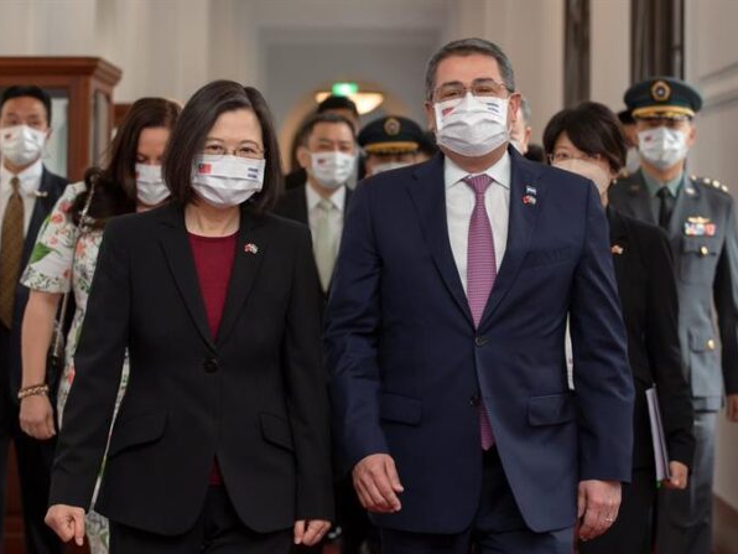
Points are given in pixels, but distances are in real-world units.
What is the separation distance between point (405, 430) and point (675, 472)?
3.64ft

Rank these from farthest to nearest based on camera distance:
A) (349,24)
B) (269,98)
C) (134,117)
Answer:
(269,98) > (349,24) > (134,117)

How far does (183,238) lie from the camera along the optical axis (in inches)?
114

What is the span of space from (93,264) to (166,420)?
39.1 inches

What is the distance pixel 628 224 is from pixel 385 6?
16.5 ft

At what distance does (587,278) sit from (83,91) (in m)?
3.53

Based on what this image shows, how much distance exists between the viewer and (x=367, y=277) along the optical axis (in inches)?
115

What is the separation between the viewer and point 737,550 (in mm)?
5798

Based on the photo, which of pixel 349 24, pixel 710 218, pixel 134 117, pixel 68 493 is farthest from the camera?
pixel 349 24

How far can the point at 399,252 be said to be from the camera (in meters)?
2.88

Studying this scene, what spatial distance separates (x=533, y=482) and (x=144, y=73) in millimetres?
4962

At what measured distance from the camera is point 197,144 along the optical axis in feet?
9.61

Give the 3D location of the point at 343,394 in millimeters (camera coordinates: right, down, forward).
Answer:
(-51, 236, 2842)

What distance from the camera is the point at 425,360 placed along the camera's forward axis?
2.84 meters

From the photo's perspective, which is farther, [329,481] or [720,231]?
[720,231]

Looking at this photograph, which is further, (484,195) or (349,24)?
(349,24)

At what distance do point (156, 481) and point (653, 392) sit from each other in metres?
1.45

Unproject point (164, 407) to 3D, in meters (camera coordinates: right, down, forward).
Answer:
(-0.41, 0.26, 2.82)

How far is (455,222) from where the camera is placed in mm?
2925

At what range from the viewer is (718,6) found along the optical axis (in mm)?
6289

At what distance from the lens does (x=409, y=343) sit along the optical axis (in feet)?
9.39

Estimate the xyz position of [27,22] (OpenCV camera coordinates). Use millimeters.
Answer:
(-1577, -1173, 6555)

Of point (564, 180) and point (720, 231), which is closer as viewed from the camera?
point (564, 180)
